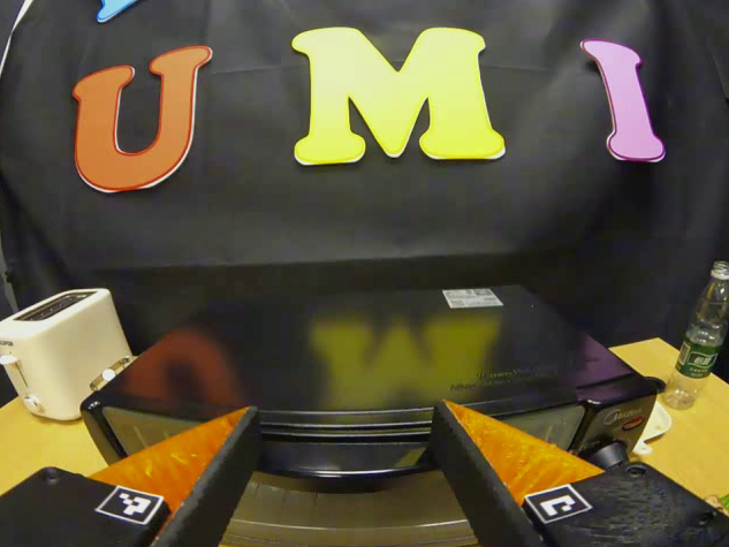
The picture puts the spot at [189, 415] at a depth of 15.4 cm.
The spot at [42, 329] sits 30.6 cm from the camera.
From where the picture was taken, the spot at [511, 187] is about 53.0 cm away.
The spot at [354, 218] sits 53.4 cm from the camera.
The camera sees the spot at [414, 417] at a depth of 15.4 cm.
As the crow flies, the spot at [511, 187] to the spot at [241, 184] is 41.9 cm.
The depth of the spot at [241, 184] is 52.2 cm.
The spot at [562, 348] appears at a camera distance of 20.2 cm.
